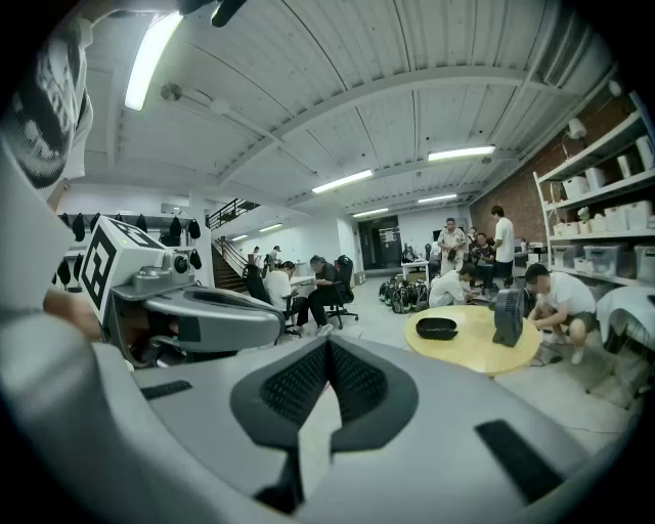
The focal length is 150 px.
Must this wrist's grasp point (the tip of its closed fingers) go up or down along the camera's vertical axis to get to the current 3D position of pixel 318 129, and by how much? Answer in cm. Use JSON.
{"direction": "up", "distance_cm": 186.2}

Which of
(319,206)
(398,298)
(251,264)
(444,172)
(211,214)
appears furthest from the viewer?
(211,214)

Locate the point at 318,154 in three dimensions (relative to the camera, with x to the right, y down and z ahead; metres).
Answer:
(-0.152, -1.817, 2.352)

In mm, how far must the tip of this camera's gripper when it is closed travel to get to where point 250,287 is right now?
2005

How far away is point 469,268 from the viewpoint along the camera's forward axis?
1.558m

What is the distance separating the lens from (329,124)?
5.552ft

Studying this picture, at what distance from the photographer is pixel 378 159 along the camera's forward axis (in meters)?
2.608

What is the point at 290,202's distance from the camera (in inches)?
161.40

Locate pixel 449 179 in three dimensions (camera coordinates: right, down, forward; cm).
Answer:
(342.4, -224.5, 337.3)

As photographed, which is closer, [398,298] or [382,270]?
[398,298]

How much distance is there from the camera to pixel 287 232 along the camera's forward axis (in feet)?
18.153

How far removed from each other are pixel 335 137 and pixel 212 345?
268.3 cm

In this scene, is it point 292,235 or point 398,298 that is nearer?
point 398,298

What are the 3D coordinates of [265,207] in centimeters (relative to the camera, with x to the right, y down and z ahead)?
(-201.4, -170.1, 467.3)

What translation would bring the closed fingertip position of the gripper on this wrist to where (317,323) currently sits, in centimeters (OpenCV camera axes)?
(-14.4, 92.9, 214.1)

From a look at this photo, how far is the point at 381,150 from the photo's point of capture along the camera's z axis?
92.36 inches

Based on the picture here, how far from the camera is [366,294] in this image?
3.948m

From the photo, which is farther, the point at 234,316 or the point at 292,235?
the point at 292,235

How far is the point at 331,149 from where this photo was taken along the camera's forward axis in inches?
89.30

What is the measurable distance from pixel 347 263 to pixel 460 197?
505.9cm

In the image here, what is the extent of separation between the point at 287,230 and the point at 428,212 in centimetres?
538.5

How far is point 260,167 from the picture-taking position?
2.452m

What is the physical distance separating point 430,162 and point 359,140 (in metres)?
1.614

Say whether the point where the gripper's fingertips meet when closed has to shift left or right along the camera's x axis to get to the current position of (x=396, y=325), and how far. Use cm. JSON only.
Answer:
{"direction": "right", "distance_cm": 100.3}

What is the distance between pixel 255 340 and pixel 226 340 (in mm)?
21

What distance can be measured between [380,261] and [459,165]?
4.009 metres

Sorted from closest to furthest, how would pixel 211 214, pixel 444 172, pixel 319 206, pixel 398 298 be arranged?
pixel 398 298, pixel 444 172, pixel 319 206, pixel 211 214
